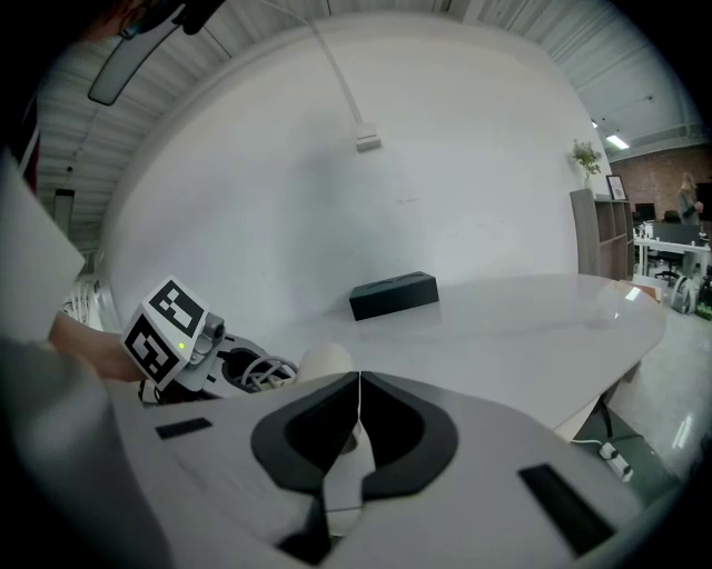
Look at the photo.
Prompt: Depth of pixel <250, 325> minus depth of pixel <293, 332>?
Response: approximately 15.5 cm

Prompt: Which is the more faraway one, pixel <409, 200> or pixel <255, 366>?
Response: pixel <409, 200>

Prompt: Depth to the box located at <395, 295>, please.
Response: approximately 44.3 cm

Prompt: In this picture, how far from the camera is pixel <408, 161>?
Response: approximately 49.7 cm

